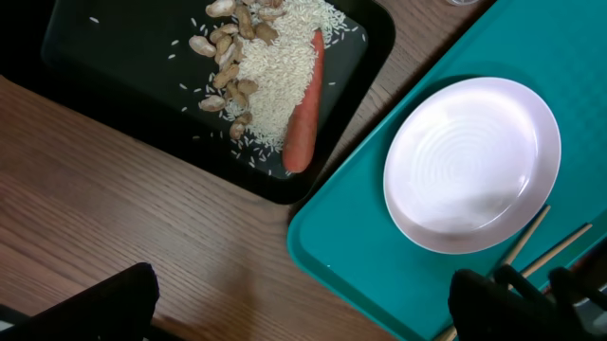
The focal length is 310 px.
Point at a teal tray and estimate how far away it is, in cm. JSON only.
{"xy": [534, 43], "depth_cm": 29.6}
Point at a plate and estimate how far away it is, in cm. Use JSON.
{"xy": [472, 161], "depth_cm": 32.6}
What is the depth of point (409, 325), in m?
0.391
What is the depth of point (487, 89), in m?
0.298
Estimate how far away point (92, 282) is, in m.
0.331
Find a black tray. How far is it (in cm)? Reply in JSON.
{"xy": [96, 65], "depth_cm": 26.6}
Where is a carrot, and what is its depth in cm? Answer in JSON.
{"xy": [300, 140], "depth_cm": 27.9}
